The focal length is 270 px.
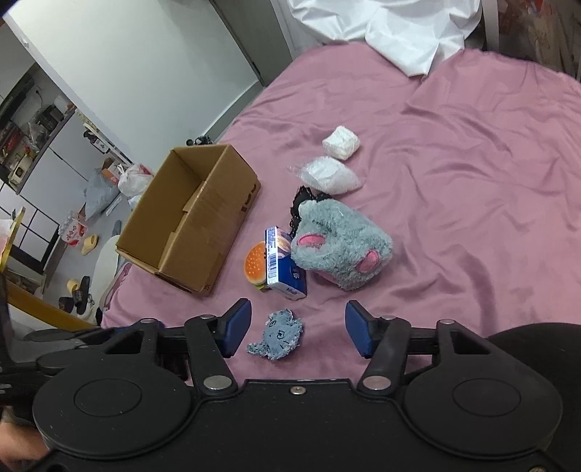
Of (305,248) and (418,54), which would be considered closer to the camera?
(305,248)

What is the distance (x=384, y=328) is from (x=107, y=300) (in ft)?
4.343

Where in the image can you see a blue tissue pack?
[284,264]

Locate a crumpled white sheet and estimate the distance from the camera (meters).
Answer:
(384, 25), 0.493 meters

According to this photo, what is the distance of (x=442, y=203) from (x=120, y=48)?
147.5 centimetres

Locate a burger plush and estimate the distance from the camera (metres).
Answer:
(256, 268), 0.314 metres

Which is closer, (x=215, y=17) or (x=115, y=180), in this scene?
(x=215, y=17)

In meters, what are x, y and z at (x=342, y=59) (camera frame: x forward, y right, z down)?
(0.519, 0.104, -0.413)

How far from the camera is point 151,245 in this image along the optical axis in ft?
1.367

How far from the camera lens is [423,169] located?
0.981ft

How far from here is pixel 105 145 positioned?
1225 millimetres

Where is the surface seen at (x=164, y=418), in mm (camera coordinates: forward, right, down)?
(40, -27, 36)

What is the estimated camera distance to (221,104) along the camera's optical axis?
4.771ft

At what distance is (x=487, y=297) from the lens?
0.199 metres

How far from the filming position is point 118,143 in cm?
114.5

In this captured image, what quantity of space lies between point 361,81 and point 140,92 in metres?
1.182

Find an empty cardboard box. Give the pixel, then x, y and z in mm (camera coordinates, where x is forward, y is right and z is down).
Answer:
[192,221], at (314, -129, -21)

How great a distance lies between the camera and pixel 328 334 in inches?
9.88

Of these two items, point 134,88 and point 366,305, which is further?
point 134,88

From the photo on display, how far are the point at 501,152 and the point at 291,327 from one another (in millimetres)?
335

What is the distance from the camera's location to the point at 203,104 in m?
1.364
